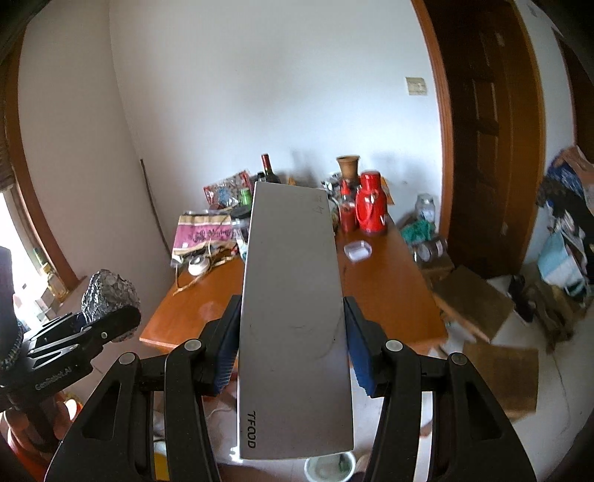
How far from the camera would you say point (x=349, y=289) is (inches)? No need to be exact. Approximately 21 inches
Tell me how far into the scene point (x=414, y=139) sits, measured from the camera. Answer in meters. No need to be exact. Approximately 0.83 meters
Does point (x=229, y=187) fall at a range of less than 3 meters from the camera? Yes
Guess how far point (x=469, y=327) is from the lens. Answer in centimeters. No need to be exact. Approximately 59 centimeters
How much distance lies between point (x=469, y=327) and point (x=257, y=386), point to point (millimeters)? Approximately 860 millimeters
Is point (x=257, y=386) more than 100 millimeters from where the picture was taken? No
